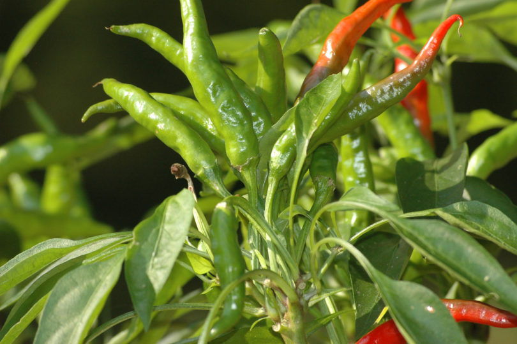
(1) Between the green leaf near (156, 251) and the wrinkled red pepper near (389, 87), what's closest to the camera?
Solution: The green leaf.
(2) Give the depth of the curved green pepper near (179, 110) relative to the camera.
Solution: 0.345 m.
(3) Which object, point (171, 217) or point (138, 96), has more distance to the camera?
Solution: Point (138, 96).
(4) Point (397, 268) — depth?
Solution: 0.344 m.
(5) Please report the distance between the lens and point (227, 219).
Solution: 0.292 m.
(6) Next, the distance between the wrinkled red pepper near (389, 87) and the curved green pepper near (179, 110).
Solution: 0.085 m.
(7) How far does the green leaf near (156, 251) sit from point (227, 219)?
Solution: 0.029 m.
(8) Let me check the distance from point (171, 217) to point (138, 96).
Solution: 0.070 m.
